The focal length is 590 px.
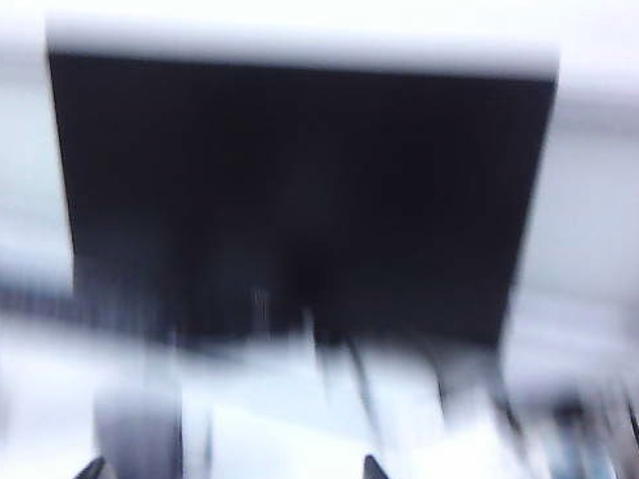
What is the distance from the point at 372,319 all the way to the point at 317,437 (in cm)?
14.0

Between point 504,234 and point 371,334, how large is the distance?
185 mm

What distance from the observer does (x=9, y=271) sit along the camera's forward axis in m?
0.897

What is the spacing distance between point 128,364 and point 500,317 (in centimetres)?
45.1

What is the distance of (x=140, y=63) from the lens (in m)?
0.616

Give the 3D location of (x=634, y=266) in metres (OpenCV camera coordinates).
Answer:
(0.352, 0.030, 0.686)

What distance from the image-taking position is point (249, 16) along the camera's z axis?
2.290ft

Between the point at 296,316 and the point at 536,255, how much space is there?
0.291 metres

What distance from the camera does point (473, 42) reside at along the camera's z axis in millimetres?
640

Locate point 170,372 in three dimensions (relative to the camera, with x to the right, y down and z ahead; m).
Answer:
(-0.183, 0.164, 0.729)

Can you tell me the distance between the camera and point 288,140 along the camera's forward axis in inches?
23.40

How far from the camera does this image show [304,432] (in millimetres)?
651

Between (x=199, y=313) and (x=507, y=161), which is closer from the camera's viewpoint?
(x=507, y=161)

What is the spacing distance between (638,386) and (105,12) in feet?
2.584

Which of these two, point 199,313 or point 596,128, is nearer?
point 596,128

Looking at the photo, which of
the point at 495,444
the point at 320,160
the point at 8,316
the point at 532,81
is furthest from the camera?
the point at 8,316

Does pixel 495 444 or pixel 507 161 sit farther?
pixel 495 444

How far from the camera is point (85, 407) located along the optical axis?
2.188 feet

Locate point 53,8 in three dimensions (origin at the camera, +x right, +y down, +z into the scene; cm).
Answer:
(-34.9, -30.3, 76.9)

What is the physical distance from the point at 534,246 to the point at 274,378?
0.349 metres

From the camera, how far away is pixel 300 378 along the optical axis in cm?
73.8

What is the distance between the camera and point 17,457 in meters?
0.594

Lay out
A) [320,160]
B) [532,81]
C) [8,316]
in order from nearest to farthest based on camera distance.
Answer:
[532,81]
[320,160]
[8,316]
